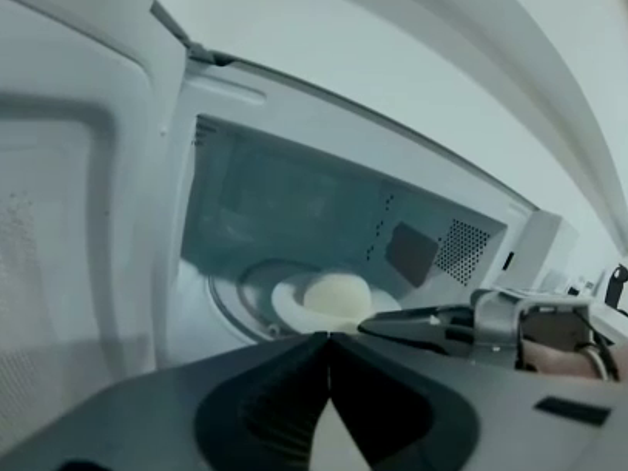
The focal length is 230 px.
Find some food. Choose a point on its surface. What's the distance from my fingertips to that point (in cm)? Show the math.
Where the fingertips would meet: pixel (349, 326), depth ≈ 11.0 cm
Food: pixel (338, 295), depth ≈ 24.7 cm
Ahead = object depth − fingertip depth = 24.7 − 11.0 = 13.7 cm
Right of the fingertips ≈ -0.3 cm
Down from the fingertips ≈ 3.0 cm
Total distance = √(ahead² + right² + down²) = √(13.7² + (-0.3)² + 3.0²) = 14.0 cm
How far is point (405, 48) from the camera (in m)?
0.440
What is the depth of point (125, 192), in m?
0.079
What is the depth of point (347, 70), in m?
0.423
